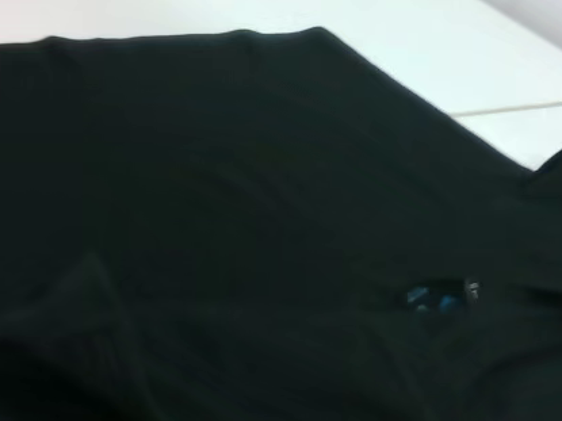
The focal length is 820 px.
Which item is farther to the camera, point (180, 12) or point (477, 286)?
point (180, 12)

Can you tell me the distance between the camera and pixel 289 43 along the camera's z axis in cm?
62.3

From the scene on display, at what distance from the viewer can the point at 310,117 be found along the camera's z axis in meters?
0.534

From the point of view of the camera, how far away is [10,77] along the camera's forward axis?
443 millimetres

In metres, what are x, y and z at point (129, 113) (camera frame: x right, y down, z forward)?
(-0.084, -0.054, 0.458)

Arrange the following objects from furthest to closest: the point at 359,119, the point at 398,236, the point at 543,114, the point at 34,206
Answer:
1. the point at 543,114
2. the point at 359,119
3. the point at 398,236
4. the point at 34,206

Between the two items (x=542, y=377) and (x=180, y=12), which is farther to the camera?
(x=180, y=12)

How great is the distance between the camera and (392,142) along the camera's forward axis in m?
0.544

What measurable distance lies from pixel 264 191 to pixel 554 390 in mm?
172

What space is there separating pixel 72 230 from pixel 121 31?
0.748 feet

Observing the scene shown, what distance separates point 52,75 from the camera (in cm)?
46.1

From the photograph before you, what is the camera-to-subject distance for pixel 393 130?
1.835 feet

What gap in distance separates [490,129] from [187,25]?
0.245 metres

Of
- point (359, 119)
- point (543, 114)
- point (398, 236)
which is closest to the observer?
point (398, 236)

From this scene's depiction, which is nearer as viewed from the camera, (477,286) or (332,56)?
(477,286)

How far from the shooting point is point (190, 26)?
0.599 metres

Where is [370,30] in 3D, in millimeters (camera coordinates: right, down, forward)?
(79, -161, 747)

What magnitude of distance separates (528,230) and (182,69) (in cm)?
23.6

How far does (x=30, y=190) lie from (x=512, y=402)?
0.236 metres

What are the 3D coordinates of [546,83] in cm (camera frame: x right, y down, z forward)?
(25.2, -12.1, 80.7)

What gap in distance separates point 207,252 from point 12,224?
0.290 ft

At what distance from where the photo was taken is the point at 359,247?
0.428 meters

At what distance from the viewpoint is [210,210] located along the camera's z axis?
41.1cm
